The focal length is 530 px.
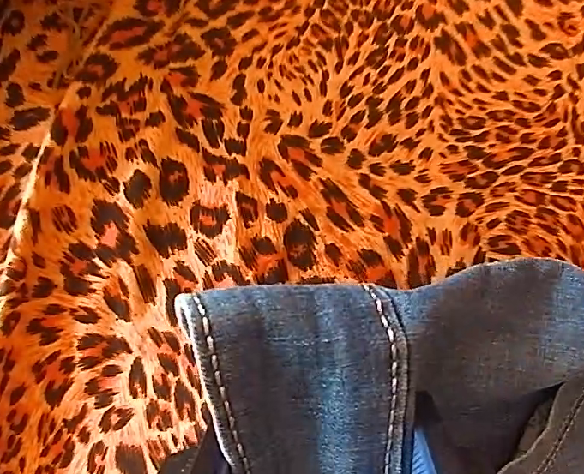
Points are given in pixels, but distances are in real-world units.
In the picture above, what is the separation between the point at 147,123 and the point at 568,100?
0.630 feet

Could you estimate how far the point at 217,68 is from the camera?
21.0cm

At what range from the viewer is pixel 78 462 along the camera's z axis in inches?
6.37

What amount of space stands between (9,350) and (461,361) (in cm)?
15.1

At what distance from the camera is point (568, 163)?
21.5 cm

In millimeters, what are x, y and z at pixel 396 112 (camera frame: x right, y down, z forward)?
(43, -52, 212)

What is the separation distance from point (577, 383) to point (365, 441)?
0.251 feet

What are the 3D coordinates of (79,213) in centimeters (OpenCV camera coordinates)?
(-8.0, -0.9, 18.7)

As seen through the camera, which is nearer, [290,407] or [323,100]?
[290,407]

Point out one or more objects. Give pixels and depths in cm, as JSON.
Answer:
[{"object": "bed", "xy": [436, 52], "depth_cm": 22.3}]

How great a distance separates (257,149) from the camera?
0.201 metres

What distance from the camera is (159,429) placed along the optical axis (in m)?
0.168

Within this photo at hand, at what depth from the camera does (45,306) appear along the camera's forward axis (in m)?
0.175

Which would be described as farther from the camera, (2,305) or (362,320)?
(2,305)

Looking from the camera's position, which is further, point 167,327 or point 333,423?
point 167,327

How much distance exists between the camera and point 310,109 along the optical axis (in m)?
0.208

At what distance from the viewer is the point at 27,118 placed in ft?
0.639

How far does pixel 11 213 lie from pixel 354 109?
5.56 inches
